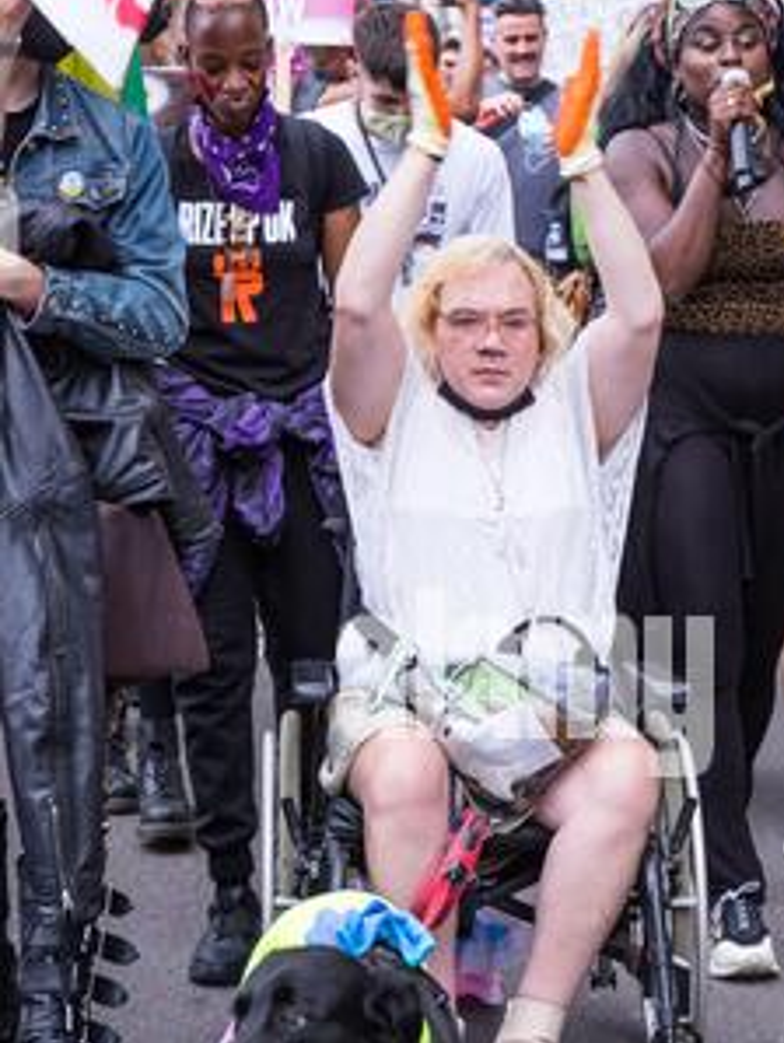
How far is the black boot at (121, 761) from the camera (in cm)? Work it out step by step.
Edges: (121, 690), (121, 816)
True size ≈ 32.9 cm
Apparent size = 816 - 690 = 126 px
Focal length ≈ 3150 px
Distance from the camera = focal length · true size / apparent size = 3150 · 32.9 / 126 = 822.5 cm
